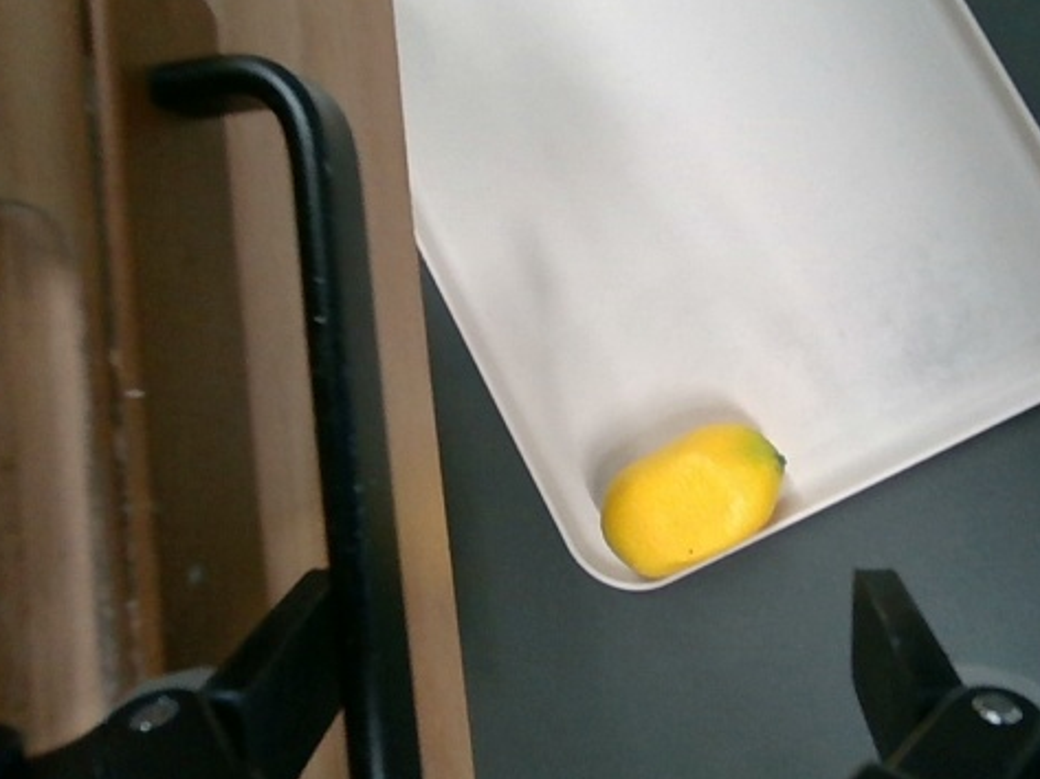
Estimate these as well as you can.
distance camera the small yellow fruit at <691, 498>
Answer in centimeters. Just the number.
35.1
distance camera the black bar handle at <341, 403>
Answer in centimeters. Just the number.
13.4
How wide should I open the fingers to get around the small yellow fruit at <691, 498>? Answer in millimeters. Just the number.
51
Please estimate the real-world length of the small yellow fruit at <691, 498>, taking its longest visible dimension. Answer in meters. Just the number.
0.081
